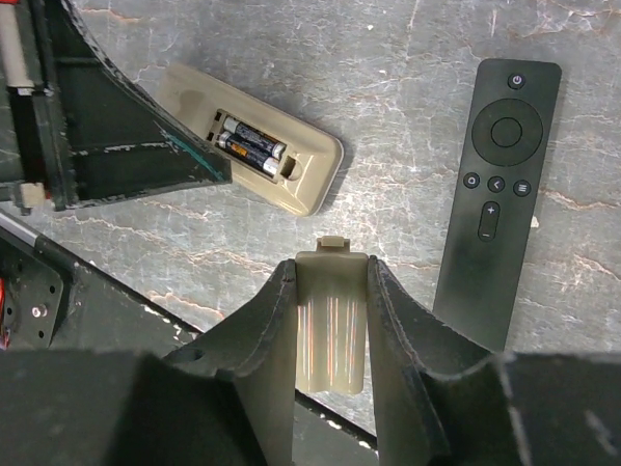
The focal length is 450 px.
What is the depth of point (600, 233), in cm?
21.4
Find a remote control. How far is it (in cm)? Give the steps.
Pixel: (516, 84)
Edges: (455, 193), (533, 209)
Size in pixels = sqrt((533 - 455)**2 + (209 - 193)**2) = 80 px
Real size ~ 3.7 cm
Distance from the camera = focal length * real size / size in pixels = 450 * 3.7 / 80 = 20.8 cm
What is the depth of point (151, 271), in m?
0.32
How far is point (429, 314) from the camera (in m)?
0.10
